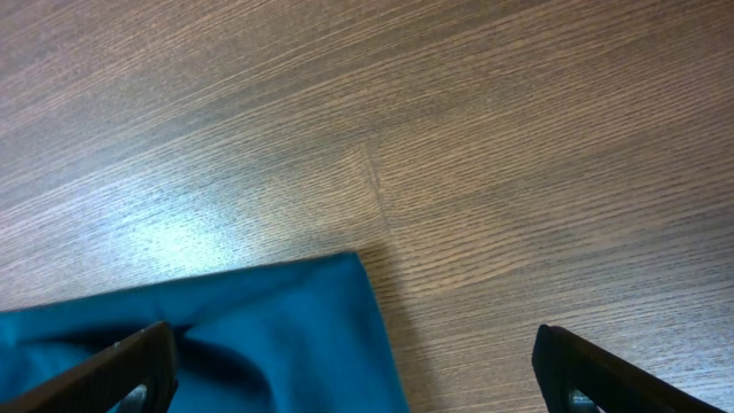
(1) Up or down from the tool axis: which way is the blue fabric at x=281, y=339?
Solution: down
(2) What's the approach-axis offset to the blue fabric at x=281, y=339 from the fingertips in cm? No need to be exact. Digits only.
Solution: 11
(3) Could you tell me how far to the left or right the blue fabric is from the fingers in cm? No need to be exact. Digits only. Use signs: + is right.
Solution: -5
